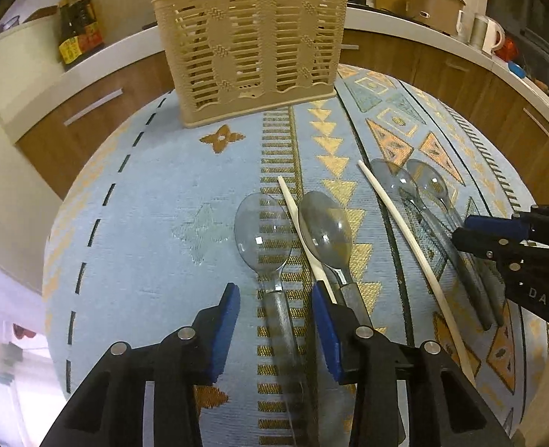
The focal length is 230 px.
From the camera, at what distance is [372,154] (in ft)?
0.626

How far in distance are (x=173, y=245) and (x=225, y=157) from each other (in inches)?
3.45

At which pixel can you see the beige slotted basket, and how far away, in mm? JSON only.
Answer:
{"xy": [250, 50], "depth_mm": 171}

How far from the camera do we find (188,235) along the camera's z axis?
151 millimetres

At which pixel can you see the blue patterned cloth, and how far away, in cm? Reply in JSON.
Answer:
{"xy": [145, 228], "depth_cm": 15.5}

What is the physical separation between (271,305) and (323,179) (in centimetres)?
10.3

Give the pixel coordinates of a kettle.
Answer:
(484, 34)

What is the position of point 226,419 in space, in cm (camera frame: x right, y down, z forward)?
(-2.6, 10.4, 8.9)

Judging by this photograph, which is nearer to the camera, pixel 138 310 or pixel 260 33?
pixel 138 310

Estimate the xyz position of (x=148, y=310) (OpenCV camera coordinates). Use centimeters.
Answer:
(-7.9, 5.3, 12.2)

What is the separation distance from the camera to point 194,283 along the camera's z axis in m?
0.132

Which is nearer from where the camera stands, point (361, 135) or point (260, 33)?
point (260, 33)

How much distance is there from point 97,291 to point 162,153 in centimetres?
13.9

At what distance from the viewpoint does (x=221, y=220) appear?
156 mm

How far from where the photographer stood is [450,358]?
5.3 cm

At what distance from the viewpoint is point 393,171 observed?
0.589ft

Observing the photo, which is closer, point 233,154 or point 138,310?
point 138,310

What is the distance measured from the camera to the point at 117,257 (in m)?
0.142

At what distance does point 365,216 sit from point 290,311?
8.4 centimetres

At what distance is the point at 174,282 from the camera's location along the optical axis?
0.436 ft
